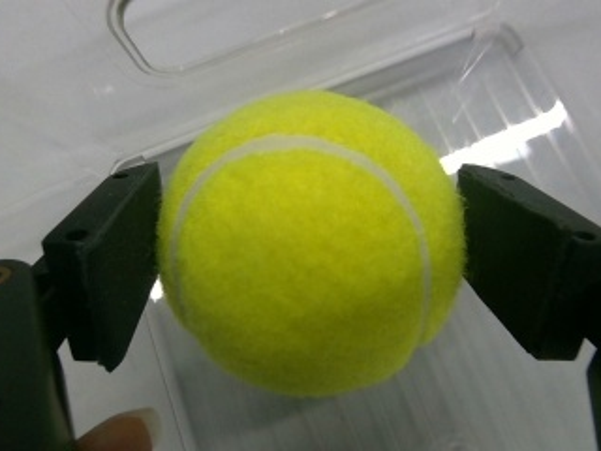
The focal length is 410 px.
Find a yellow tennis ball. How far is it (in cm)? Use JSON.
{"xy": [307, 245], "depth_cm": 7.4}
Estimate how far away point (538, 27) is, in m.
0.14
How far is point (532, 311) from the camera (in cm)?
8.0
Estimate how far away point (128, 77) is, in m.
0.15
